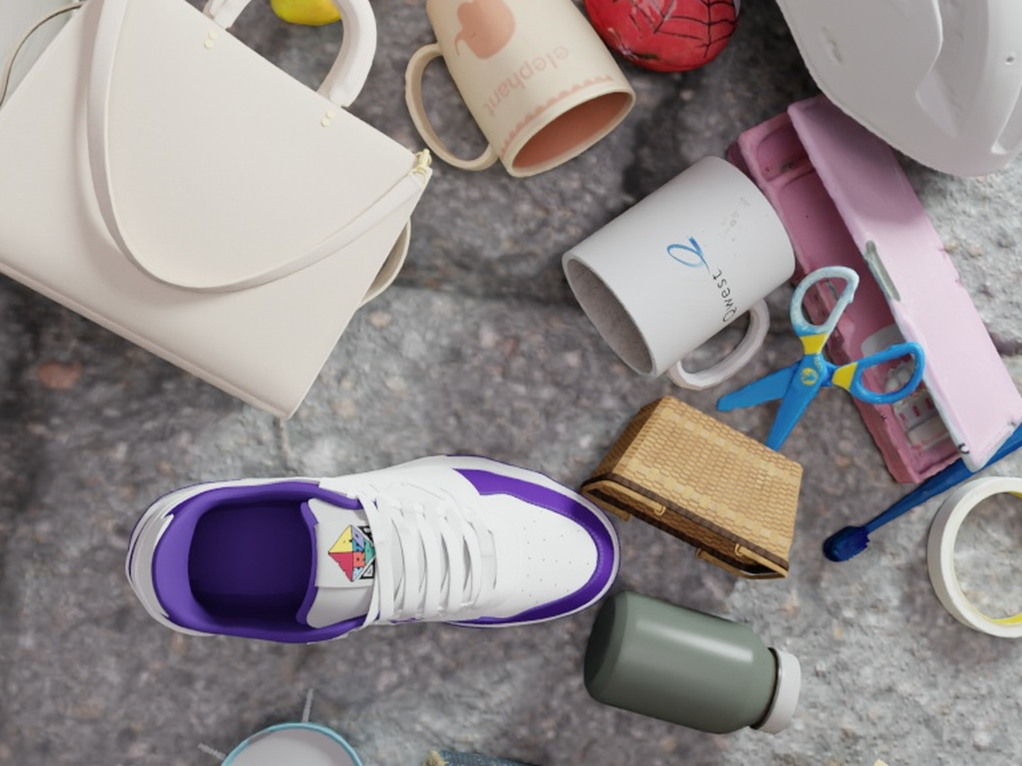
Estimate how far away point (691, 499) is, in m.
0.642
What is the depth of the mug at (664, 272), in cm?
67.9
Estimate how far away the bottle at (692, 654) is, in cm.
65.6
